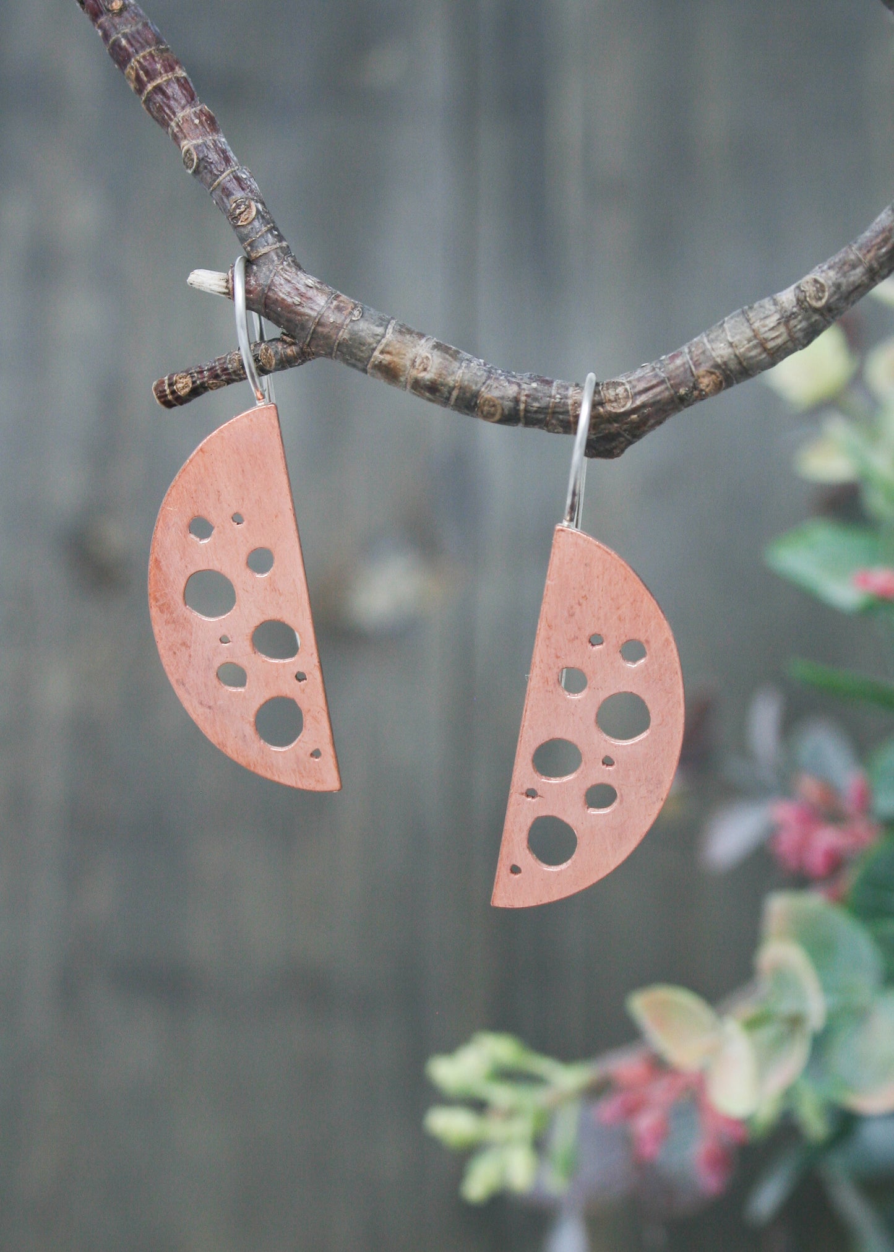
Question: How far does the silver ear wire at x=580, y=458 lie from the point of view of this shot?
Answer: 6.0 in

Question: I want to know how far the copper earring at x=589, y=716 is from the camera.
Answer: 6.3 in

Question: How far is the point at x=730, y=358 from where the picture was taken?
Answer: 5.7 in

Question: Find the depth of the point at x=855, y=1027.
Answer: 9.2 in

